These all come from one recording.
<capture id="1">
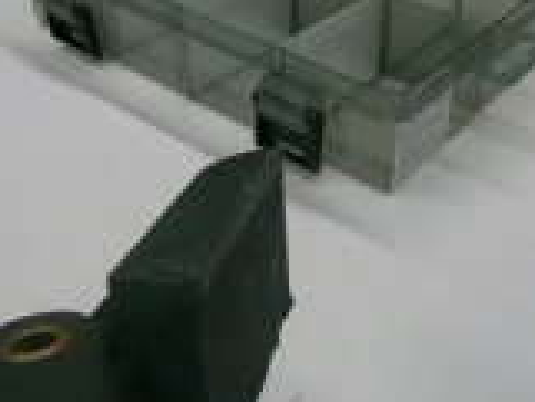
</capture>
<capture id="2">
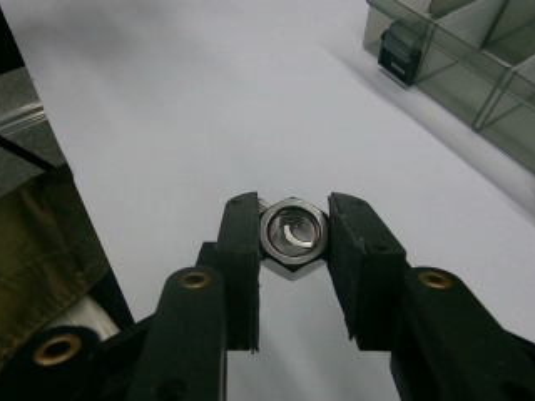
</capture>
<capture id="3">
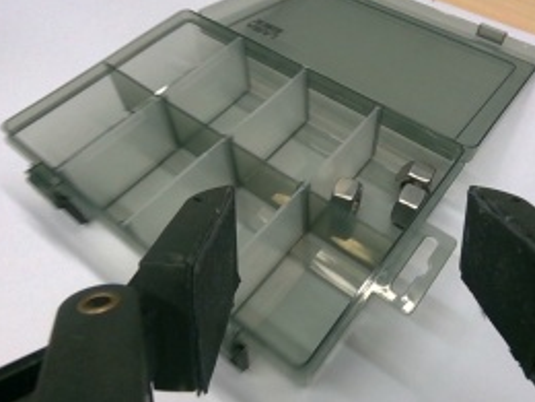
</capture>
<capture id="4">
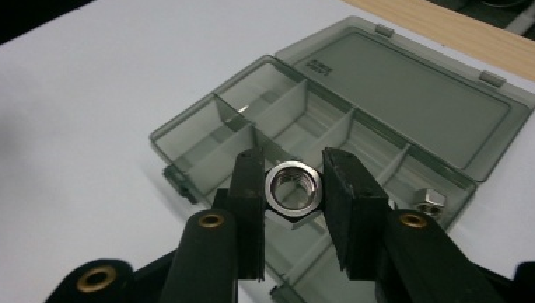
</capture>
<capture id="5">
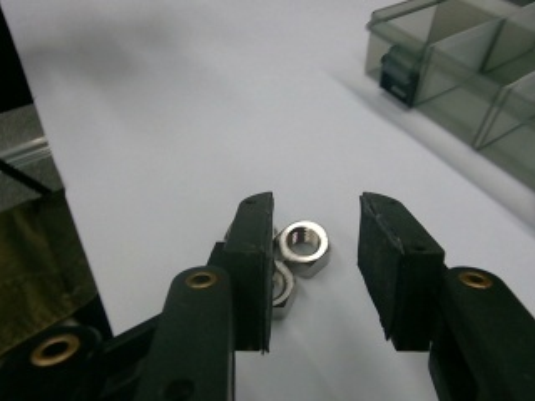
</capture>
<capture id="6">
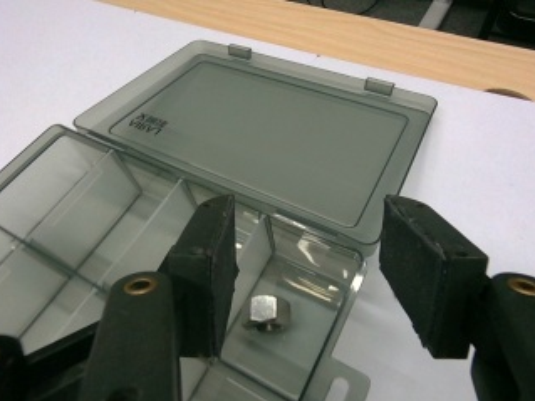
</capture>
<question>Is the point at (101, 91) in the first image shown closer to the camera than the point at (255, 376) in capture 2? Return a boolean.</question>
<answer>False</answer>
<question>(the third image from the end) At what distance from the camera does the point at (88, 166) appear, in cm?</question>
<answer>27.3 cm.</answer>
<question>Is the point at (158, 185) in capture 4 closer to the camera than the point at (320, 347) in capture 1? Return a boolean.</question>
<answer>False</answer>
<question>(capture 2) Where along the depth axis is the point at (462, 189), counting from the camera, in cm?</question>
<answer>18.6 cm.</answer>
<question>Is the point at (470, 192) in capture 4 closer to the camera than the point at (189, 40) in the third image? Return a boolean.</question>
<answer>True</answer>
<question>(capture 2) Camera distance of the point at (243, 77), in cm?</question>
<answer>23.8 cm.</answer>
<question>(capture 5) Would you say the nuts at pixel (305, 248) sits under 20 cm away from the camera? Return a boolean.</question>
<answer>True</answer>
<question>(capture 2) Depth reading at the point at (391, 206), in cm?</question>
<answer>18.2 cm.</answer>
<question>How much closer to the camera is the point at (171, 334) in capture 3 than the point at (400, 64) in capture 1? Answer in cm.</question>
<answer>21.8 cm.</answer>
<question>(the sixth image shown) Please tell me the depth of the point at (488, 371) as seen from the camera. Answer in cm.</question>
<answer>6.4 cm.</answer>
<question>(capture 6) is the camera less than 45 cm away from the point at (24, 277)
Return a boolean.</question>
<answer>True</answer>
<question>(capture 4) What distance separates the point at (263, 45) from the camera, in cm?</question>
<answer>35.3 cm.</answer>
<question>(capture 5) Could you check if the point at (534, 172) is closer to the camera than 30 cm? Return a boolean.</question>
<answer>True</answer>
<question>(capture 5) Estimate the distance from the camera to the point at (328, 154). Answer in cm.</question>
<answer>20.4 cm.</answer>
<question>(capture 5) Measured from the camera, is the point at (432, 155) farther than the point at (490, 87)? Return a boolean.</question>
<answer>True</answer>
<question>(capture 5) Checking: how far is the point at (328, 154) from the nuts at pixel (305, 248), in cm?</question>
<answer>6.9 cm.</answer>
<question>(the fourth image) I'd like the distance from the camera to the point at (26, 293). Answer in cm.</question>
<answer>21.5 cm.</answer>
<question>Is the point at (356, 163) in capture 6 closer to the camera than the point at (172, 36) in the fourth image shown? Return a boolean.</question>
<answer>True</answer>
